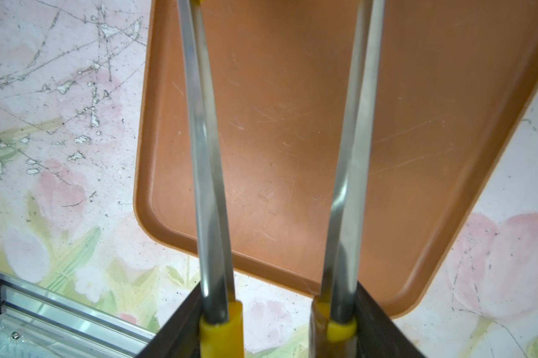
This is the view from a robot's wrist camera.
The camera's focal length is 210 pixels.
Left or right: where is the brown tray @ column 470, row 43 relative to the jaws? Right.
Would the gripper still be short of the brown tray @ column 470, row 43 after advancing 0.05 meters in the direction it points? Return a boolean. True
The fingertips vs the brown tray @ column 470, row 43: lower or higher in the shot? Lower.
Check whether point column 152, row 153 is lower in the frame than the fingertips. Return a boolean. False.
